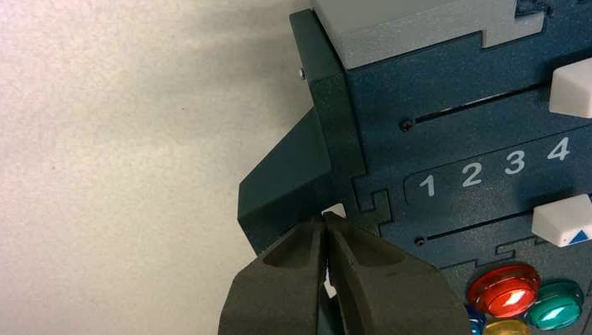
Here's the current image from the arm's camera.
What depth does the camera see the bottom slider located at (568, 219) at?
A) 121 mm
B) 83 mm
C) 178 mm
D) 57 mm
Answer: A)
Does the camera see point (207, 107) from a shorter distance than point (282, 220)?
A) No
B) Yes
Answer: A)
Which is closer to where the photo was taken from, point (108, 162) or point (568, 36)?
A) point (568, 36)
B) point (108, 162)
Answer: A)
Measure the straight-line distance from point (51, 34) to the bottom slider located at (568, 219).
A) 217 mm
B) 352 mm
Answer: A)
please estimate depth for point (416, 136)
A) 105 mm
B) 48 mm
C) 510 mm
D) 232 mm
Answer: A)
